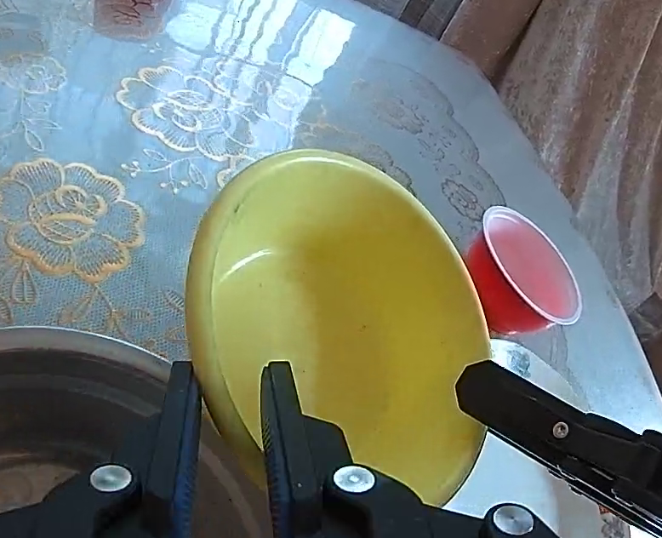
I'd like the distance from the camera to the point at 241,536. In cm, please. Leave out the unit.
18.0
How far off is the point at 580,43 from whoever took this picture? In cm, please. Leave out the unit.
89.3
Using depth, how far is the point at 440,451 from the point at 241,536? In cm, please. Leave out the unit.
8.2
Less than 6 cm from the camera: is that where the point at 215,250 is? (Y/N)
N
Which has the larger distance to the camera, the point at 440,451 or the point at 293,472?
point at 440,451
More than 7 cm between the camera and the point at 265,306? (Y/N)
Y
